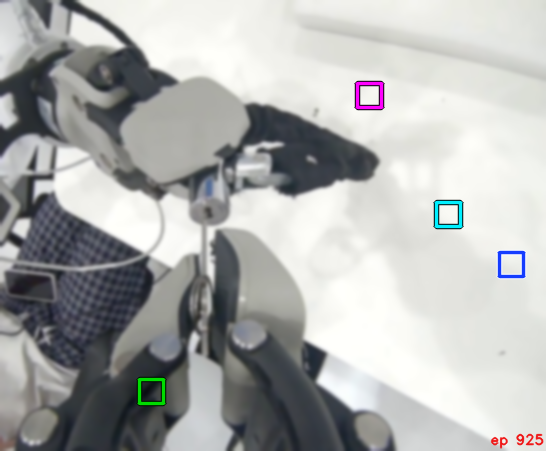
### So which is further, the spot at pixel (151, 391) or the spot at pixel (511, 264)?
spot at pixel (511, 264)

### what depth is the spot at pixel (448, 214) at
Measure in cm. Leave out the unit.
40.0

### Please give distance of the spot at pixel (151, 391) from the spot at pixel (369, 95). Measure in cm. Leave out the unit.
41.1

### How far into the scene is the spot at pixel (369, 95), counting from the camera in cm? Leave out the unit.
41.1

